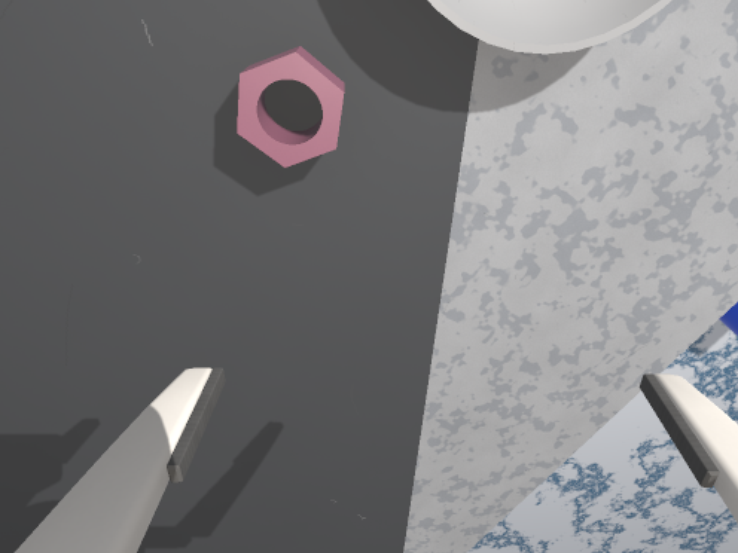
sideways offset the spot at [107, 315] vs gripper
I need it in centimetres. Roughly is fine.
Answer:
15 centimetres to the left
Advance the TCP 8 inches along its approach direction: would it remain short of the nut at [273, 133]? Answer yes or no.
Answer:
no
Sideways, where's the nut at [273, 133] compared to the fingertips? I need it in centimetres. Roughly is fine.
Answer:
6 centimetres to the left
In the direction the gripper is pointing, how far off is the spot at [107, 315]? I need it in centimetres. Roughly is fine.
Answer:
12 centimetres
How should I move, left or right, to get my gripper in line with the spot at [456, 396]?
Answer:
right
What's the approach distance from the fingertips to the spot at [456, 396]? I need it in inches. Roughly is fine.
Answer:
6 inches
